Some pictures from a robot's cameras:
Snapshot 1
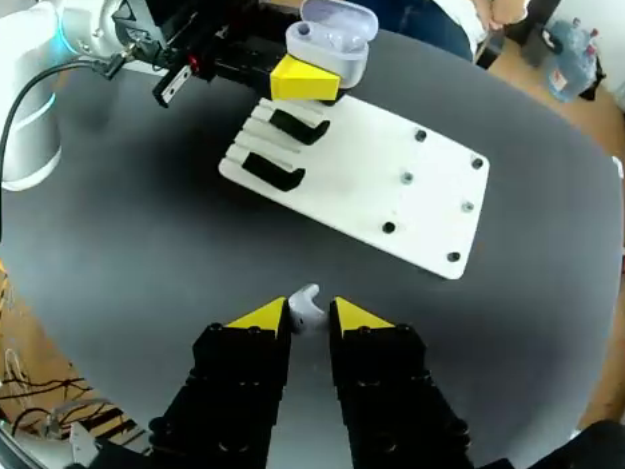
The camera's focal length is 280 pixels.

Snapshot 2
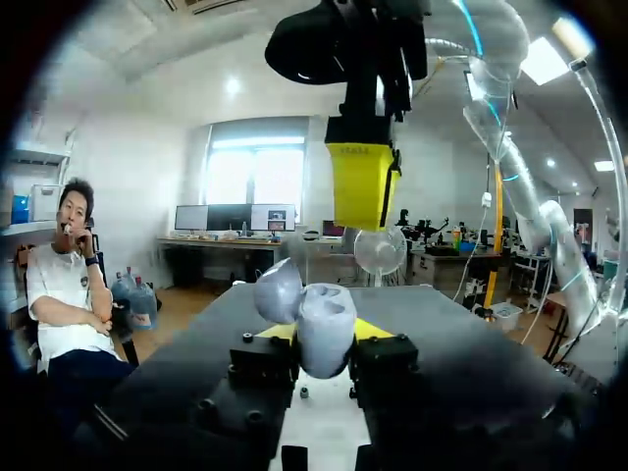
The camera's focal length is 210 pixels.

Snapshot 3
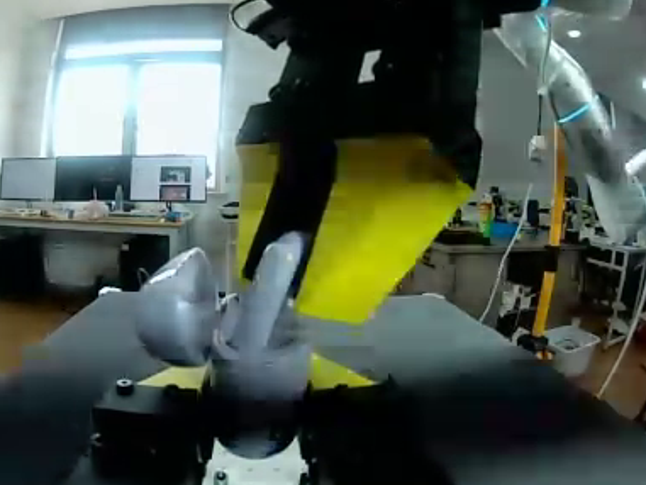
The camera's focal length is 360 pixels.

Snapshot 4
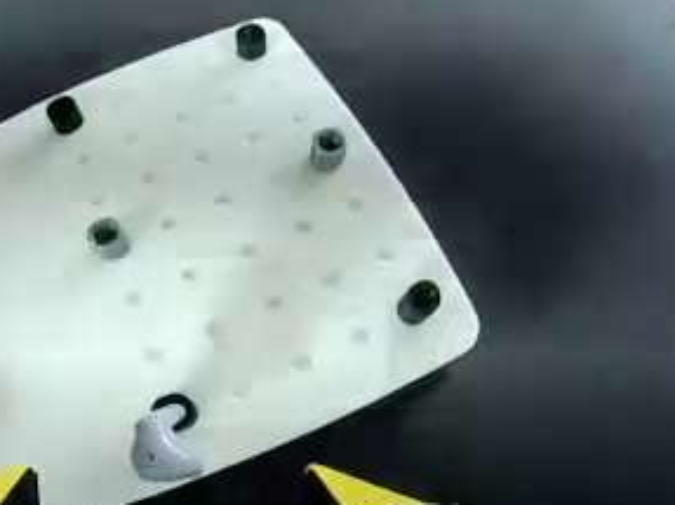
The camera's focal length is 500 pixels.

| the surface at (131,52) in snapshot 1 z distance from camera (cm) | 15.1 |
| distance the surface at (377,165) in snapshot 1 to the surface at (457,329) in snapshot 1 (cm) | 20.8 |
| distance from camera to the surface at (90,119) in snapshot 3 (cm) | 241.4 |
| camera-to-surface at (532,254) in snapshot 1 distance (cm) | 28.5 |
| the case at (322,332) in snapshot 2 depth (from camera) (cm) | 8.2 |
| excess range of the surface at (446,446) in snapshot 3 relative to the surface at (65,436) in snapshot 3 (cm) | 5.9 |
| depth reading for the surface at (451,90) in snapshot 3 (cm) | 6.6 |
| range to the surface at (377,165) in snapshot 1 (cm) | 30.3 |
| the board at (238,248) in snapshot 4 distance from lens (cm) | 15.9 |
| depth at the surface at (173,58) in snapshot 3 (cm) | 251.0 |
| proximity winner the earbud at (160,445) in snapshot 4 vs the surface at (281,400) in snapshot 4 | earbud at (160,445) in snapshot 4 |
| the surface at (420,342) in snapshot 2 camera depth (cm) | 32.3 |
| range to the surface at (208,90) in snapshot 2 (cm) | 174.0 |
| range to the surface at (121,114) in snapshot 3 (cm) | 247.8 |
